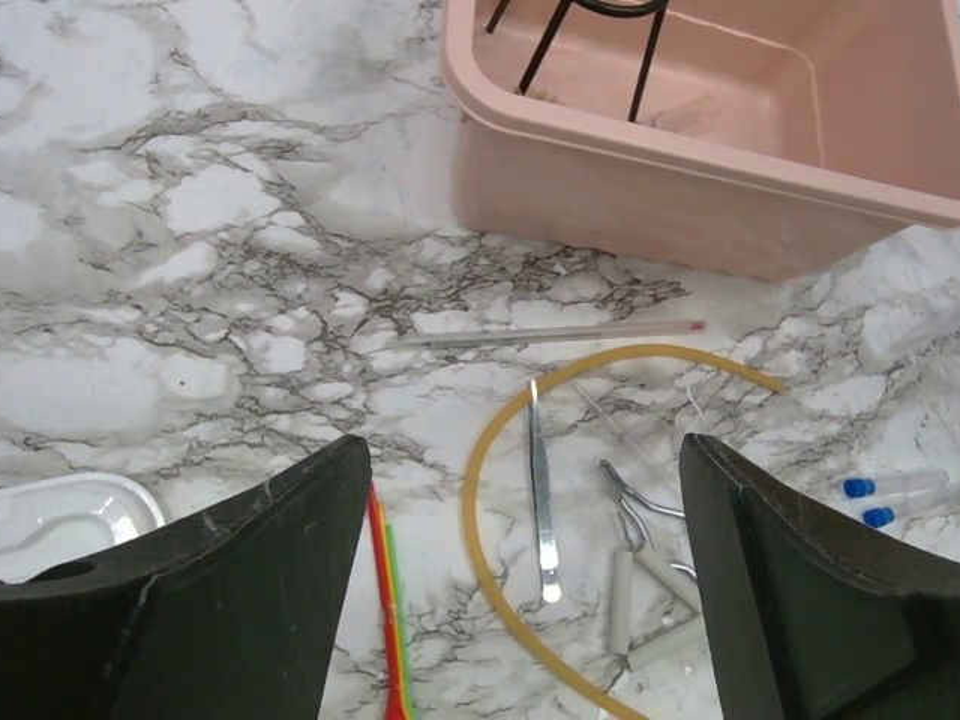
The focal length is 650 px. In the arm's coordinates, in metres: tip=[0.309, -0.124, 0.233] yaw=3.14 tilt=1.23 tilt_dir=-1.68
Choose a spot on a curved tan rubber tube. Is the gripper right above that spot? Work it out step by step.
Curved tan rubber tube: at (639, 351)
Spot straight below the gripper: (424, 534)
Offset right in the picture ≈ 0.126 m
Offset up in the picture ≈ 0.114 m
Picture right, in the arm's axes = (cos(yaw), sin(yaw)) = (cos(3.14), sin(3.14)) = (-1.000, 0.002)
Picture up, in the arm's axes = (-sin(yaw), cos(yaw)) = (-0.002, -1.000)
Move = offset right × picture right + offset up × picture up = 0.126 × (-1.000, 0.002) + 0.114 × (-0.002, -1.000) = (-0.126, -0.114) m
New position = tip + move = (0.309, -0.124) + (-0.126, -0.114) = (0.183, -0.238) m
Length of the move = √((-0.126)² + (-0.114)²) = 0.170 m
Lined up (within 0.02 m)? 0.170 ≥ 0.02, so no
